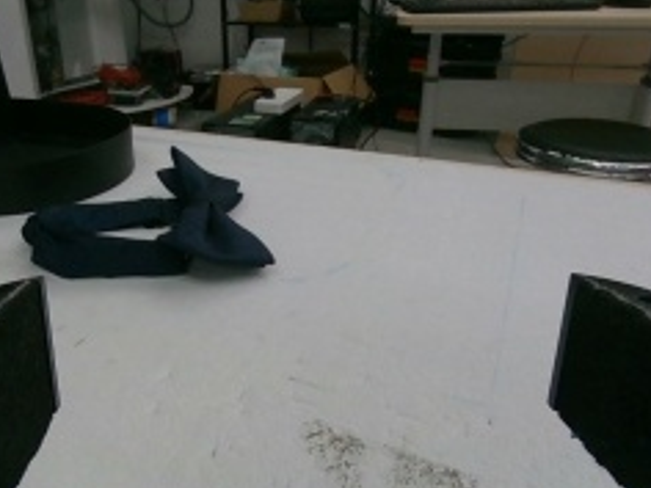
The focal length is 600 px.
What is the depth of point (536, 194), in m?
0.35
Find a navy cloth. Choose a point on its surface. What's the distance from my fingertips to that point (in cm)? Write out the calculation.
Where the fingertips would meet: pixel (286, 318), depth ≈ 11.2 cm
Navy cloth: pixel (75, 252), depth ≈ 28.3 cm
Forward = object depth - fingertip depth = 28.3 - 11.2 = 17.1 cm
Right of the fingertips ≈ -8.6 cm
Down from the fingertips ≈ -2.1 cm
Distance = √(forward² + right² + down²) = √(17.1² + (-8.6)² + (-2.1)²) = 19.3 cm
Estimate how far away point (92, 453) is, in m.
0.18
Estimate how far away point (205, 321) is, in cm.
24.1
